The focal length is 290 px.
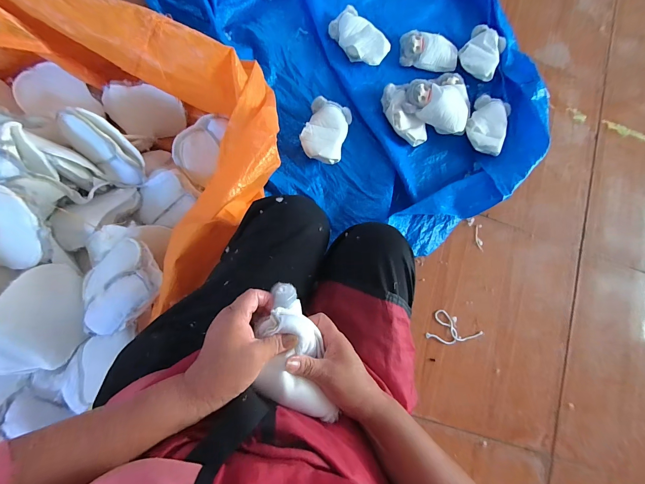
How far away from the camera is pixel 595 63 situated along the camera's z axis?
0.985m

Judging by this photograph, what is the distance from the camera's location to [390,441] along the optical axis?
333 mm

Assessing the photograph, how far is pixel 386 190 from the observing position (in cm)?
81.7

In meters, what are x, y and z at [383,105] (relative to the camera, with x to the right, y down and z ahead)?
(0.179, -0.398, 0.857)

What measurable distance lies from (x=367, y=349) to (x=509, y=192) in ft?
2.045

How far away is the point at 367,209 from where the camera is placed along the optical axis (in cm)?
81.3

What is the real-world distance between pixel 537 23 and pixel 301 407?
4.688ft

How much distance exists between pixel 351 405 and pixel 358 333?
100 millimetres

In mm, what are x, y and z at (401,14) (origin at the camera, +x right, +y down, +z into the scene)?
(251, -722, 931)

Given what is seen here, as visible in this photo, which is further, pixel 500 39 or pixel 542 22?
pixel 542 22

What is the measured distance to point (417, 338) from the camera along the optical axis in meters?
0.804

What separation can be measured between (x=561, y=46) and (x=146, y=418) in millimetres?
1441

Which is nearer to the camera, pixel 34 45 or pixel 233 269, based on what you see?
pixel 233 269

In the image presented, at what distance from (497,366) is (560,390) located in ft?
0.619

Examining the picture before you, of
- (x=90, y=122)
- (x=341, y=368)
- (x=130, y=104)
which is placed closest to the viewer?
(x=341, y=368)

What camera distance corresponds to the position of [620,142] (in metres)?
0.944

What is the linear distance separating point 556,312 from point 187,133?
1.109m

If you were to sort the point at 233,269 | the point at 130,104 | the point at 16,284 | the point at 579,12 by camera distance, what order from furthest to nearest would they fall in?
the point at 579,12
the point at 130,104
the point at 16,284
the point at 233,269

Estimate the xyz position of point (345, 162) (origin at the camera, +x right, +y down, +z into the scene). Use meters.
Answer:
(0.066, -0.228, 0.846)

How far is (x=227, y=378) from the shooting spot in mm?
287

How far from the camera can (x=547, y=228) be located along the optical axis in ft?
2.937

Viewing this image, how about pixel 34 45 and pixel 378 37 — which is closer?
pixel 34 45

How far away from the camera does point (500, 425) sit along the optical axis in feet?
2.632
